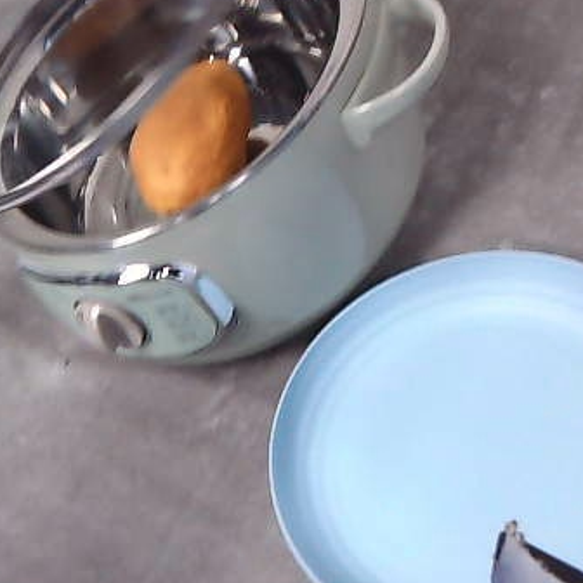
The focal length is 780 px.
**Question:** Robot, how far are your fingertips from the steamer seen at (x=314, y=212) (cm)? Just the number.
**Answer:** 27.0

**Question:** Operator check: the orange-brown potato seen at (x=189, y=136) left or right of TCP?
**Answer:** left

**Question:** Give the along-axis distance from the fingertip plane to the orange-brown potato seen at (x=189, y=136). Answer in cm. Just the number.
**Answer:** 33.6

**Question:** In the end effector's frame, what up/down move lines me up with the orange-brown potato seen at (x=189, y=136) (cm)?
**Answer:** up by 5.3

